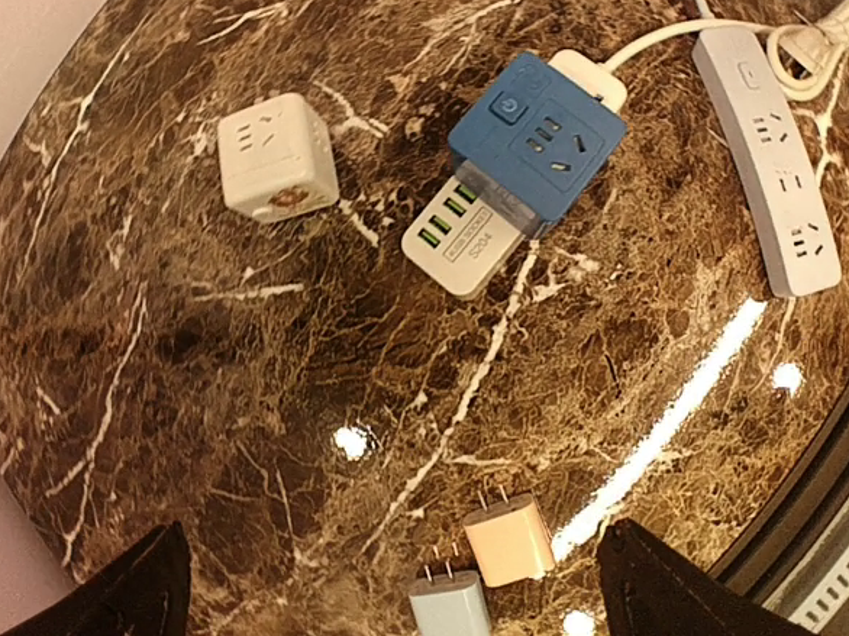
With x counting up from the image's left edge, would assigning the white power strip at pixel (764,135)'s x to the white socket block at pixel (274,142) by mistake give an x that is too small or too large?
too large
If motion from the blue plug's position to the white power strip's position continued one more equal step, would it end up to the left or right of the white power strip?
right
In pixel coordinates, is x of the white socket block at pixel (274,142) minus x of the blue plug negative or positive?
negative
